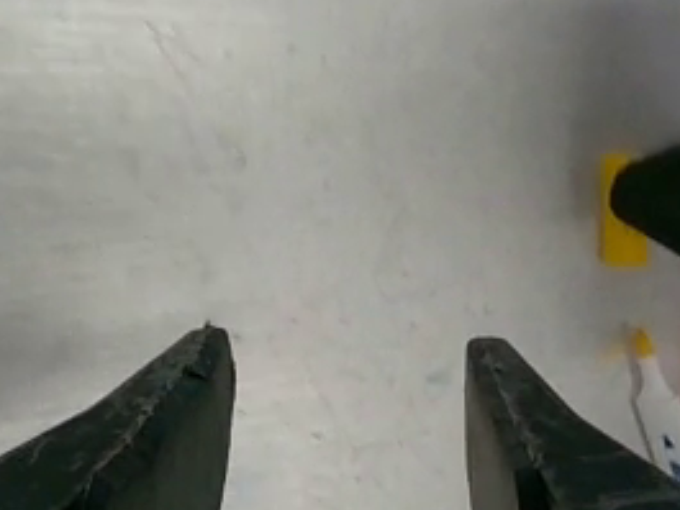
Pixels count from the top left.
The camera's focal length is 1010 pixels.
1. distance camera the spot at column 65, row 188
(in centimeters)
Its depth is about 20.5 cm.
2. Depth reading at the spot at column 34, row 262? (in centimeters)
20.4 cm, roughly.
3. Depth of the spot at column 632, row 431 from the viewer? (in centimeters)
Somewhere near 28.8 cm.
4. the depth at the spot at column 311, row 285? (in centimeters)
Roughly 23.4 cm.
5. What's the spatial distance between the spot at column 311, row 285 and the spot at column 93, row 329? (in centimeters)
About 5.1 cm.
